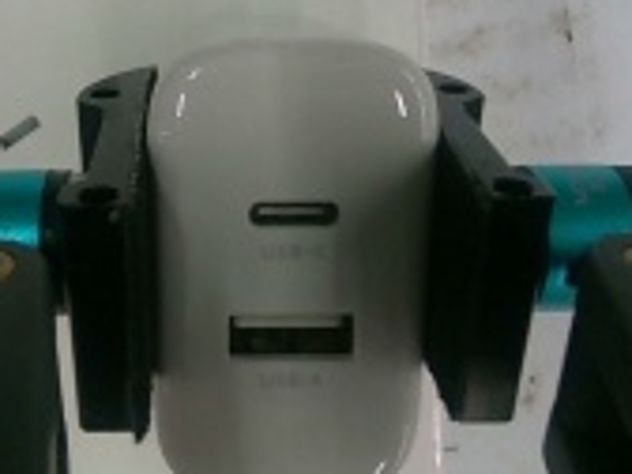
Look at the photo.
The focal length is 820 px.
Prompt: Please tell me the depth of pixel (141, 77) as seen from the camera. Round it.
Response: 0.11 m

Prompt: distance camera pixel (607, 35)
Round it.
Response: 0.18 m

Prompt: Which is closer: pixel (562, 20), pixel (355, 92)?
Response: pixel (355, 92)

